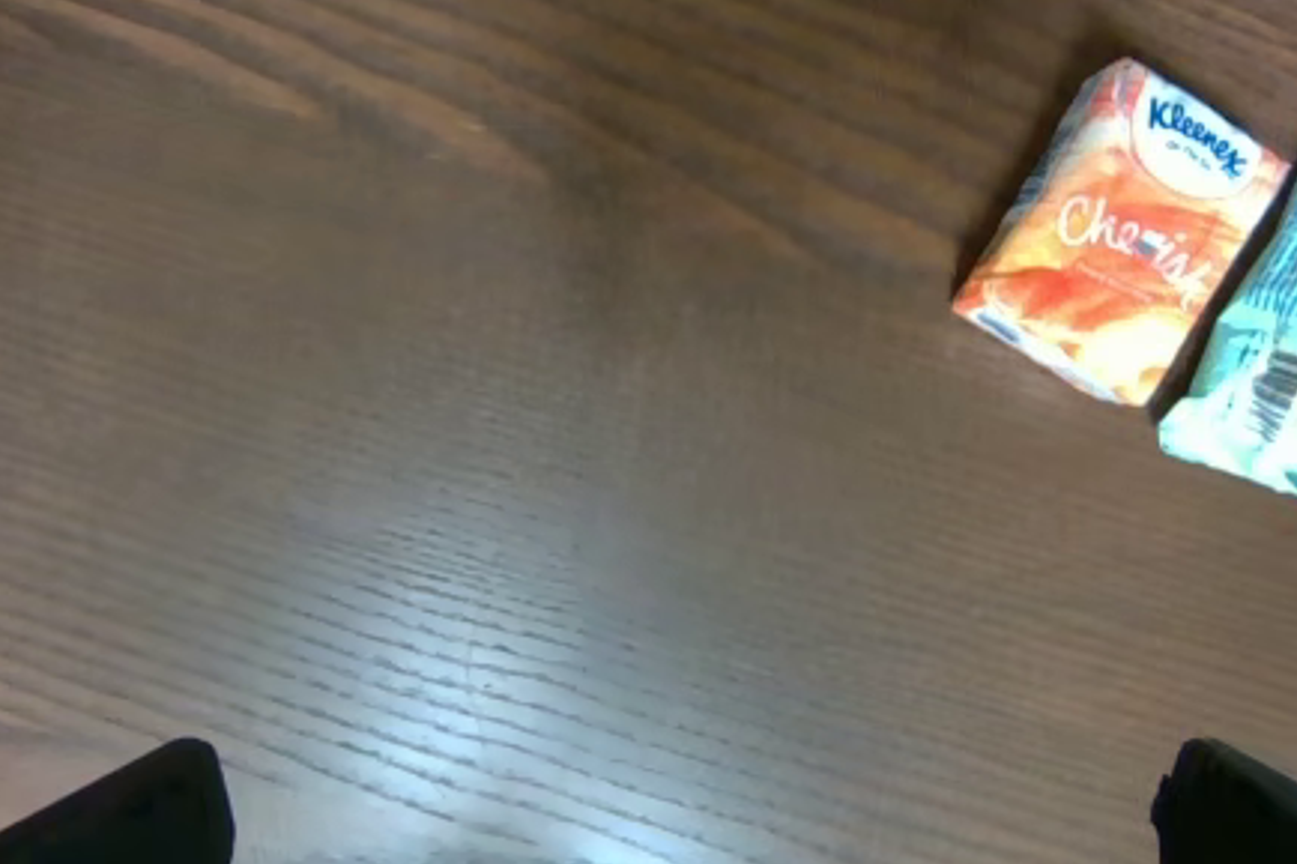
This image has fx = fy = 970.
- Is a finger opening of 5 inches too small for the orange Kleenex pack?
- no
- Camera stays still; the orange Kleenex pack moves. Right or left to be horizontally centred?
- left
